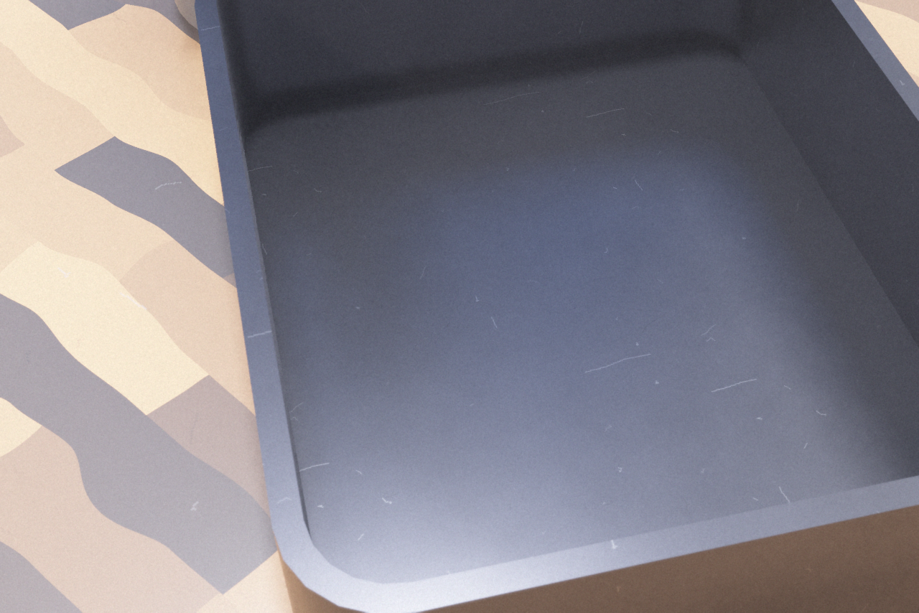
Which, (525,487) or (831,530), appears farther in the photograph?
(525,487)

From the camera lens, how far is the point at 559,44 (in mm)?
532

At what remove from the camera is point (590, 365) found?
1.408 feet

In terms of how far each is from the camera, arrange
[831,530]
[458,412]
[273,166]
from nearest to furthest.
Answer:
[831,530], [458,412], [273,166]

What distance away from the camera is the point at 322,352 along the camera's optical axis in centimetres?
43.5

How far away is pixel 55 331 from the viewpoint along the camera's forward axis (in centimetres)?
44.7

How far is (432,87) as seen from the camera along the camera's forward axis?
0.529 meters

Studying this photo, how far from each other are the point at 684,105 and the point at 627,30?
0.044 metres

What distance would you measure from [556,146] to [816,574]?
228 mm

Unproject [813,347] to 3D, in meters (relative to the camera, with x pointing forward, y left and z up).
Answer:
(0.433, -0.121, -0.014)

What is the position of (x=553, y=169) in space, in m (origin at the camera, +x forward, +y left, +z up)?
(0.494, -0.037, 0.053)

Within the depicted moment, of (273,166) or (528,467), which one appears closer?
(528,467)

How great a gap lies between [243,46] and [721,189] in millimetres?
192

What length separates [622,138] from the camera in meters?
0.506

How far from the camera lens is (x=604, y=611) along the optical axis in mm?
315

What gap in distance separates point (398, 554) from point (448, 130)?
0.641ft

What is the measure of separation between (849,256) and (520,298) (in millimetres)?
122

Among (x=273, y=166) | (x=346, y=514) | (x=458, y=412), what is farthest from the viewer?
(x=273, y=166)

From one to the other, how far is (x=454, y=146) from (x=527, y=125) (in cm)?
3.2

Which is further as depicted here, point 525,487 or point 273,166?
point 273,166

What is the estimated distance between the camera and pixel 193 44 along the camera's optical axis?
1.825 ft

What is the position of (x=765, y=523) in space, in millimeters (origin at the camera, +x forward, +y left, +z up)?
(308, -74, -53)

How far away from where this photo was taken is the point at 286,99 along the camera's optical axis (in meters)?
0.521
